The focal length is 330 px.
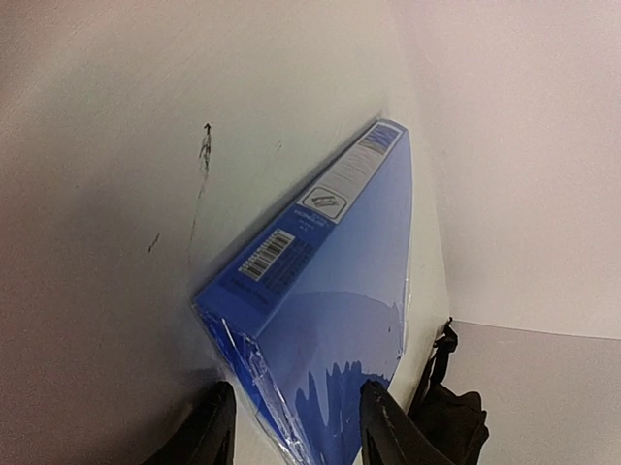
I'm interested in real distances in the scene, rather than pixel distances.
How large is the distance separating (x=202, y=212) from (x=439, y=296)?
52.2cm

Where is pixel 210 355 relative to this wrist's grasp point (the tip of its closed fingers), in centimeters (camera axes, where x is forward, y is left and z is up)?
(0.2, 2.9, 1.2)

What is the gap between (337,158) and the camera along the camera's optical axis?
155 millimetres

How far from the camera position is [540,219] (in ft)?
1.358

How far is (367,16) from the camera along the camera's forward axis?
186mm

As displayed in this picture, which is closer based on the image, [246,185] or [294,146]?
[246,185]

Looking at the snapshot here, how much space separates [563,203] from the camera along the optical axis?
1.206ft

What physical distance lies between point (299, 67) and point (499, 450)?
1083mm

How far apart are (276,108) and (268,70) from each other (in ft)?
0.047

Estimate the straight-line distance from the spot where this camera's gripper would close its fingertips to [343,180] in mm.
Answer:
87

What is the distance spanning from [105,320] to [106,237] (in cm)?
1.9

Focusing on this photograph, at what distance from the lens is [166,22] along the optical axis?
0.072 metres

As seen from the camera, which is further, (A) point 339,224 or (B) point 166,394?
(A) point 339,224

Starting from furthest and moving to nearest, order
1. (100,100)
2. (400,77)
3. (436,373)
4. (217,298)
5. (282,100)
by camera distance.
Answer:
(436,373) > (400,77) > (282,100) > (217,298) > (100,100)

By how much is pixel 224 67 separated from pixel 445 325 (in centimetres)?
76.0

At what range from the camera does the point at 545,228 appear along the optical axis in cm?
42.6

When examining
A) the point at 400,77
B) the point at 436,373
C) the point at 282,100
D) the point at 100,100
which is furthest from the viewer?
the point at 436,373

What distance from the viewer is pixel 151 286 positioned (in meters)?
0.077

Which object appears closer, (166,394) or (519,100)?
(166,394)

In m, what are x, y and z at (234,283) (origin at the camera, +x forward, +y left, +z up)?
(0.091, 0.019, -0.016)

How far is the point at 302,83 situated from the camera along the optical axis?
129 mm

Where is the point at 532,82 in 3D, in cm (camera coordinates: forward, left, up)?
(25.1, -22.8, 14.3)

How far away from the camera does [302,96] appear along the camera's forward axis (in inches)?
5.10

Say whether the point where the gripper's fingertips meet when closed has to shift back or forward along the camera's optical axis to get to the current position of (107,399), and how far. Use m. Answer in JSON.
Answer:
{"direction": "back", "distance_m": 0.030}

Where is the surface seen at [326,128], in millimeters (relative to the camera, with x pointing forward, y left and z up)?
(147, -11, 45)

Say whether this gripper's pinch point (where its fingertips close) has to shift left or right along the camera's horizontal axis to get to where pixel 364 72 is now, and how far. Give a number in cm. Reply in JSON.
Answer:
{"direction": "right", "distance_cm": 3.7}
